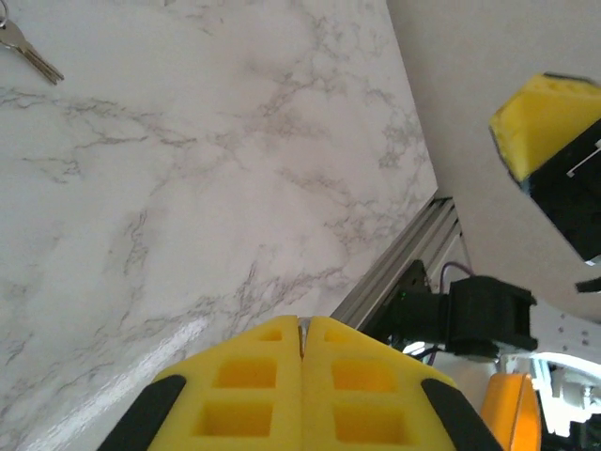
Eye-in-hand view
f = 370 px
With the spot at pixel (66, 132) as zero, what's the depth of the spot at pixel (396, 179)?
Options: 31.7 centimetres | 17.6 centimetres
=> 31.7 centimetres
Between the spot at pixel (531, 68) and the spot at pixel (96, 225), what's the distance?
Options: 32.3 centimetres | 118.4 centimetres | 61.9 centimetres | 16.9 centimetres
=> 61.9 centimetres
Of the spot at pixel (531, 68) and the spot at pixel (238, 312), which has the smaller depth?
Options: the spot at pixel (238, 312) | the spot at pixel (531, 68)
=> the spot at pixel (238, 312)
